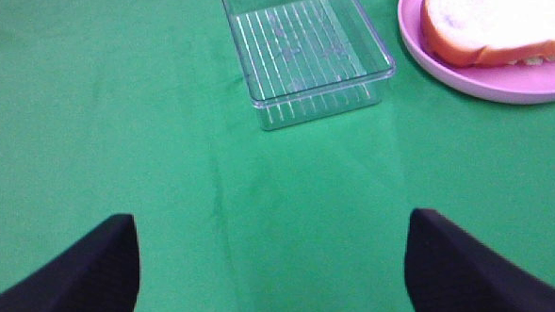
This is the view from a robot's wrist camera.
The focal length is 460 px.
end effector lateral offset to the crust near 459,57 = 185 mm right
TCP aim correction toward the bread slice near 510,17 = 236 mm right, then 6 mm up
fingertips to the plate near 522,85 = 408 mm
measured depth of the crust near 459,57 = 445 mm
